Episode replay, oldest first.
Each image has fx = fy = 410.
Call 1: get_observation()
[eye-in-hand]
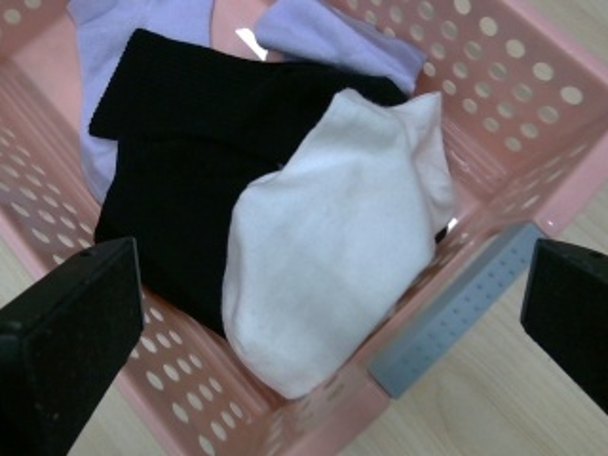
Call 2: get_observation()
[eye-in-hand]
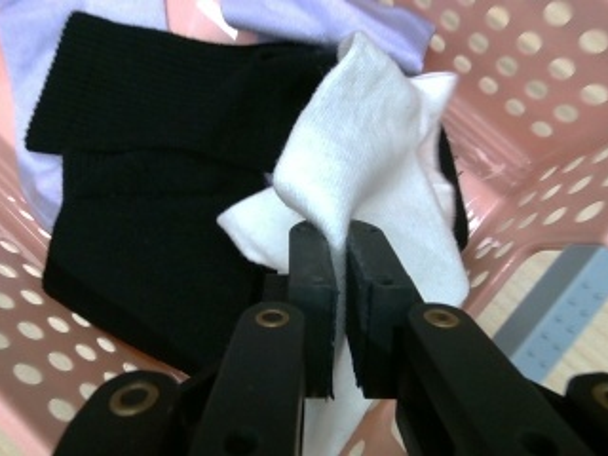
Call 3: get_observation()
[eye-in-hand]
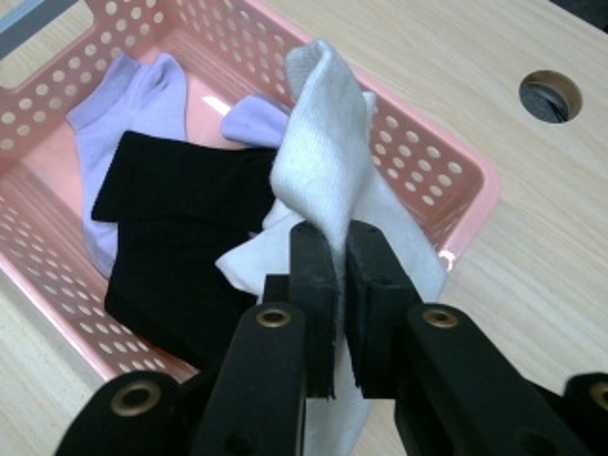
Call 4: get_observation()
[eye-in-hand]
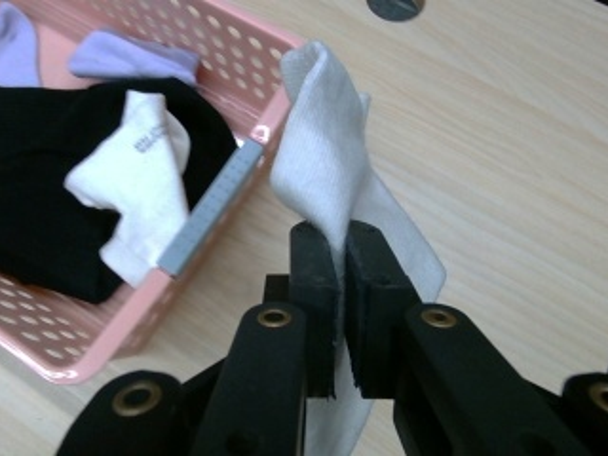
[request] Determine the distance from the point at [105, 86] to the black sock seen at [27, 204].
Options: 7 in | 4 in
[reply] 4 in
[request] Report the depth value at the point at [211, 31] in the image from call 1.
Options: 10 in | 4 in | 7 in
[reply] 10 in
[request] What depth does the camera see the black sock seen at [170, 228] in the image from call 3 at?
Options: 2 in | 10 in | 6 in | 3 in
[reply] 10 in
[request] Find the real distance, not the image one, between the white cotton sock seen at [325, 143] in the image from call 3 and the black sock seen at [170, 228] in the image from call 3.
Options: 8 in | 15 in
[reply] 8 in
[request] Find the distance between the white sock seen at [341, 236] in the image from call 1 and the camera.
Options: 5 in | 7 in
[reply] 7 in
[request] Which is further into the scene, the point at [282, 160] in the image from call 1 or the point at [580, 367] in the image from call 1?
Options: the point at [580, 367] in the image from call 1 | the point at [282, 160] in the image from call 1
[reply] the point at [282, 160] in the image from call 1
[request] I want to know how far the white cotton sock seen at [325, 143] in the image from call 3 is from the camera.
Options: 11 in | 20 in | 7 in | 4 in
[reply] 4 in
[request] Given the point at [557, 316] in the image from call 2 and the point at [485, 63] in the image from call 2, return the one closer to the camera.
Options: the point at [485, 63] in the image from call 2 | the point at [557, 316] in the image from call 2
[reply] the point at [557, 316] in the image from call 2
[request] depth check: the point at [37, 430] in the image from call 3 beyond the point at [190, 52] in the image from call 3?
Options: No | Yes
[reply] No
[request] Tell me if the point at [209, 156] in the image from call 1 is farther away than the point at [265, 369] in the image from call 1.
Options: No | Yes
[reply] Yes
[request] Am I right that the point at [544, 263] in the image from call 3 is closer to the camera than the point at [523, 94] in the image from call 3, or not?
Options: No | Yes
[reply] Yes
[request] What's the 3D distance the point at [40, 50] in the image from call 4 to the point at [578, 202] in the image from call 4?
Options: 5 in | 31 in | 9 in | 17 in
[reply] 17 in
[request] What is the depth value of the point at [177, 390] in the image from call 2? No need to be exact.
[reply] 2 in.
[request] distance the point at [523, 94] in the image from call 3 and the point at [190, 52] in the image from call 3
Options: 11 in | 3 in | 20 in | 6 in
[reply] 11 in
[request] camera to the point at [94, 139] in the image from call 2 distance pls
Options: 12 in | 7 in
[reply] 7 in
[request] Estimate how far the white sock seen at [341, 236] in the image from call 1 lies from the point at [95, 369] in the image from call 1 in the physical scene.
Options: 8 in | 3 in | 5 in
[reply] 5 in
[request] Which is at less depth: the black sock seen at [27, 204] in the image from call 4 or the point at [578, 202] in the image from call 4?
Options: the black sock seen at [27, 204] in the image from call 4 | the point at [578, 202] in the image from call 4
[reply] the black sock seen at [27, 204] in the image from call 4
